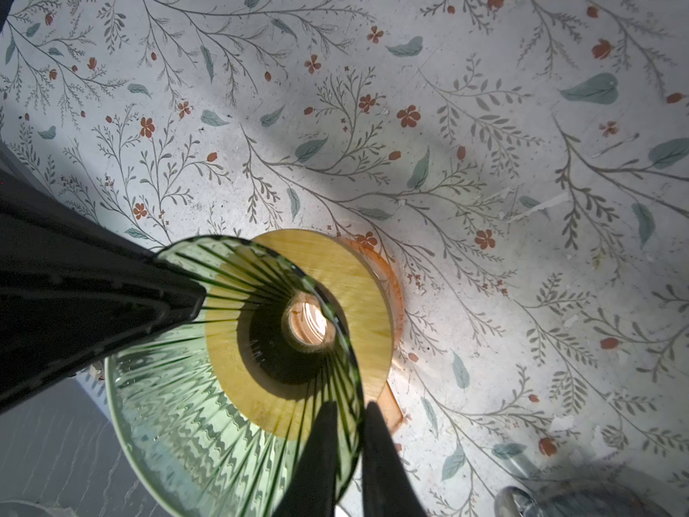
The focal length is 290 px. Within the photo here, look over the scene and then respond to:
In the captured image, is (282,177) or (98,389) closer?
(282,177)

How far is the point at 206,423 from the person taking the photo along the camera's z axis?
0.13 m

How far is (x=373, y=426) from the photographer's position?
0.08 m

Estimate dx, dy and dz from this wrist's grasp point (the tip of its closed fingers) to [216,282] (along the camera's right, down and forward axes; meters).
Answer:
(-0.055, -0.039, 0.028)

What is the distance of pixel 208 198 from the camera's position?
0.27m

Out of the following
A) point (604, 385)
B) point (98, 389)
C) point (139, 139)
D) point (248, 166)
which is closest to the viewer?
point (604, 385)

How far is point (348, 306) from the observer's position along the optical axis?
13.7cm

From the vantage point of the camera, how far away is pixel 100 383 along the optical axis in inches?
12.53

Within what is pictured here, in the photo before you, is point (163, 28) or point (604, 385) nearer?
point (604, 385)

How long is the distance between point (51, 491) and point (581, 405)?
0.54 meters

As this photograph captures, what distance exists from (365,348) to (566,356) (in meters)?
0.16

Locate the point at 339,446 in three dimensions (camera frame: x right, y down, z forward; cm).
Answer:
(-0.1, 5.2, 8.7)

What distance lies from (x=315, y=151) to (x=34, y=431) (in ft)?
1.45

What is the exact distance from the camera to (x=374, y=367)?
13.5 cm

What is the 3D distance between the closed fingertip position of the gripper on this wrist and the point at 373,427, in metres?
0.02

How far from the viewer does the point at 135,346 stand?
0.12 metres

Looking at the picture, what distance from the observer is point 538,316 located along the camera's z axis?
0.667 feet

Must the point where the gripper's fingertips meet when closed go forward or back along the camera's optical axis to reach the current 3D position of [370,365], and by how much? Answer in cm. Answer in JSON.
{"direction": "forward", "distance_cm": 4.0}

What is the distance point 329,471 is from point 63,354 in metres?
0.09

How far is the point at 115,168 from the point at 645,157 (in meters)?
0.45

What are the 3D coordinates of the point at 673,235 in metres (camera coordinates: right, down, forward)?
(0.211, -0.014, 0.181)

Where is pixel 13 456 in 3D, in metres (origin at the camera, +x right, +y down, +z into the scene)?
(-0.394, 0.221, 0.359)

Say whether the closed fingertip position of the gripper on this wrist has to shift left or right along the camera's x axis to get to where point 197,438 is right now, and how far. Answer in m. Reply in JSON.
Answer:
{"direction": "left", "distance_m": 0.062}

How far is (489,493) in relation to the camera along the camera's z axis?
217 mm

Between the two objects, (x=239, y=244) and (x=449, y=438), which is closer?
(x=239, y=244)

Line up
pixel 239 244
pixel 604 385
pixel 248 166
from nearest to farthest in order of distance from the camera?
pixel 239 244, pixel 604 385, pixel 248 166

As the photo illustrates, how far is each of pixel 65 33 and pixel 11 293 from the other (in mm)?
411
